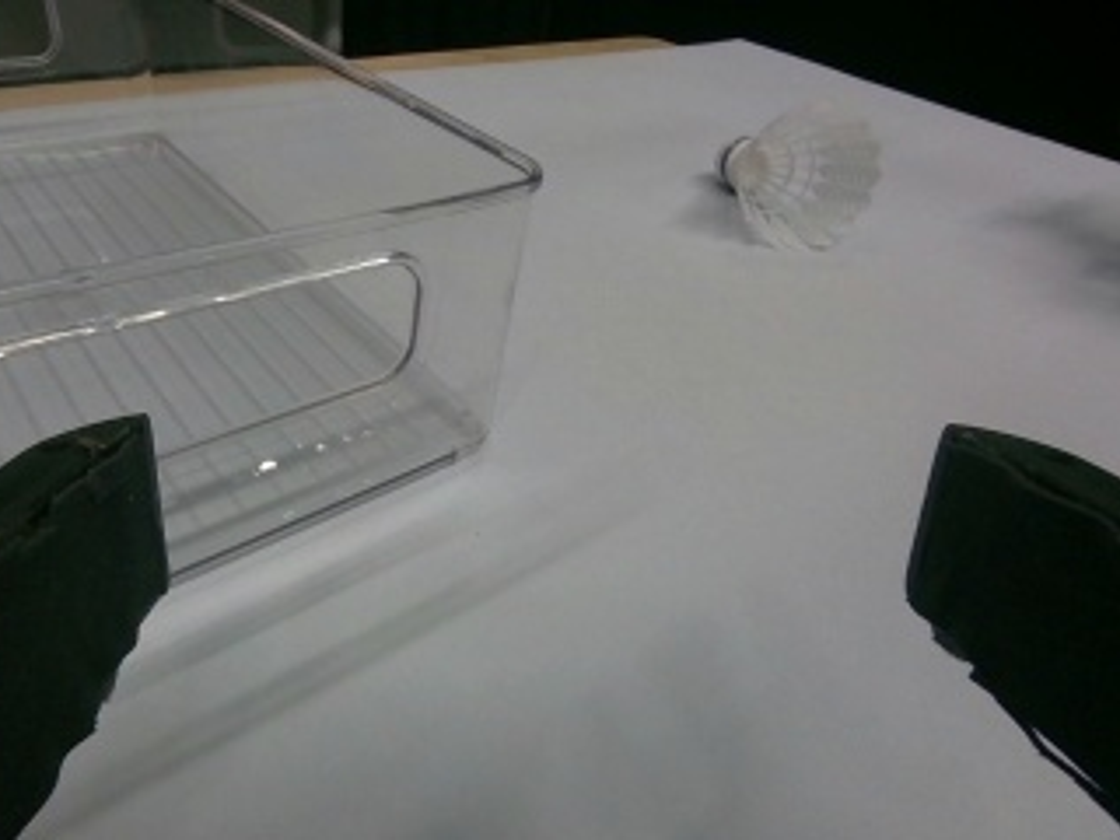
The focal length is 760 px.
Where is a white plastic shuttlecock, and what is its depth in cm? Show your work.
Pixel: (796, 169)
Edges: (778, 121), (839, 235)
Size in the image = sqrt((839 - 778)^2 + (235 - 121)^2) = 129 px
Real size: about 6.0 cm
Distance = focal length * real size / size in the image = 760 * 6.0 / 129 = 35.3 cm
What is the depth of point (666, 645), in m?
0.169
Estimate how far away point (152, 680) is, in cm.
14.8
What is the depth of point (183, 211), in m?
0.296
